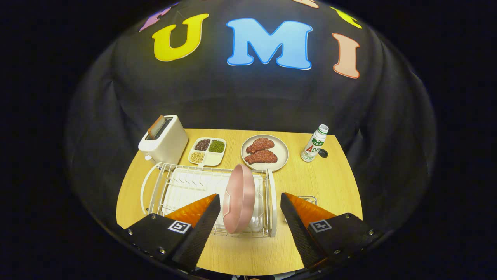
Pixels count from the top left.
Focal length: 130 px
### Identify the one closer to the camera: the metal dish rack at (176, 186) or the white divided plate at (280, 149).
metal dish rack

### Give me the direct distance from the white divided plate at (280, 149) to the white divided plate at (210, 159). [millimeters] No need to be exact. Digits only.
305

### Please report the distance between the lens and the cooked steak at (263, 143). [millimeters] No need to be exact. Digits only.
564

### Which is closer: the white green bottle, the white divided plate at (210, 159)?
white green bottle

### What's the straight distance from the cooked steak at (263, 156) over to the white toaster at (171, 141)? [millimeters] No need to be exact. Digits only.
385

